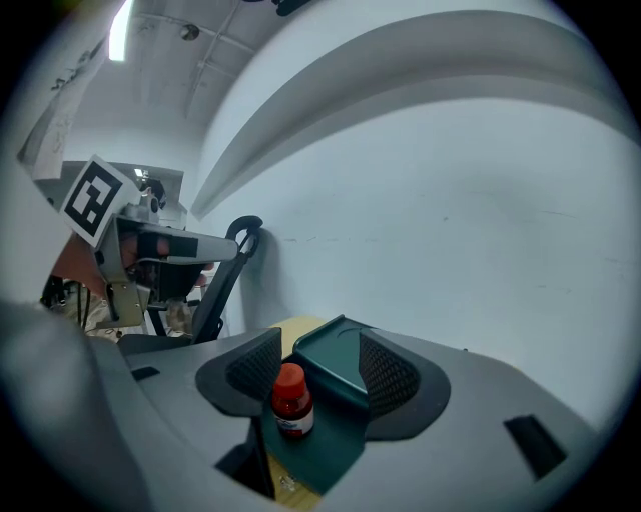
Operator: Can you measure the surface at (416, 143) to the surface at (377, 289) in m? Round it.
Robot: 0.36
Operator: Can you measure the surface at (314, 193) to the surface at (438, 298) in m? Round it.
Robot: 0.43
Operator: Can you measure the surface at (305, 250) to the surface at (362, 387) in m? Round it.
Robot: 0.39
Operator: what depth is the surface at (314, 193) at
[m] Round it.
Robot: 0.46
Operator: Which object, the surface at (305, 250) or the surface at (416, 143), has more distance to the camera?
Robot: surface at (305, 250)
